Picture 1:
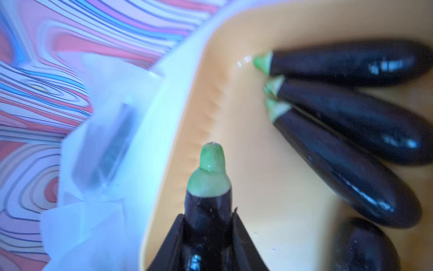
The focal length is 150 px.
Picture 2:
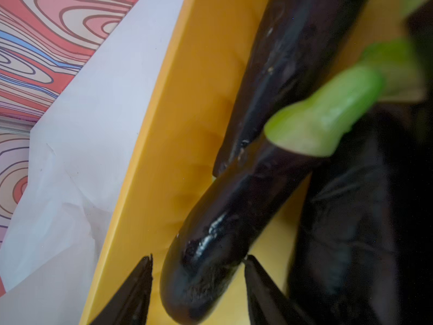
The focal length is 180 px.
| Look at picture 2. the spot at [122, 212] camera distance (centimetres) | 10 |
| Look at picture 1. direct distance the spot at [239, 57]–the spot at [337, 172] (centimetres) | 19 |
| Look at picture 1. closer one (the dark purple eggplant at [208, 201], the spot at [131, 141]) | dark purple eggplant at [208, 201] |
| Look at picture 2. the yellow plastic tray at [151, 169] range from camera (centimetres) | 10 |
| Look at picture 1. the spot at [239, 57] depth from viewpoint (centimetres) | 24 |
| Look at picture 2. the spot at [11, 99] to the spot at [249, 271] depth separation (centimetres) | 34 |
